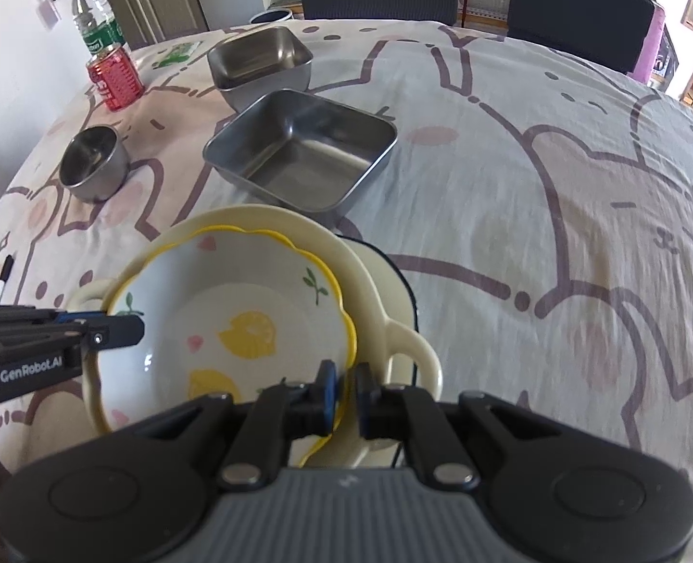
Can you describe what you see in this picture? A gripper is over a stack of dishes topped by a lemon-patterned bowl, on a table with a cartoon-animal tablecloth, along with metal containers, a red can and a bottle.
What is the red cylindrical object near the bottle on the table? It is a red drink can.
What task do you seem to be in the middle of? Stacking or unstacking dishes
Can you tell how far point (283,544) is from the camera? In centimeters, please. 4.0 centimetres.
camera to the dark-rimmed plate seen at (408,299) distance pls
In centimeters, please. 19.4 centimetres.
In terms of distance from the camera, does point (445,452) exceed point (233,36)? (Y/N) N.
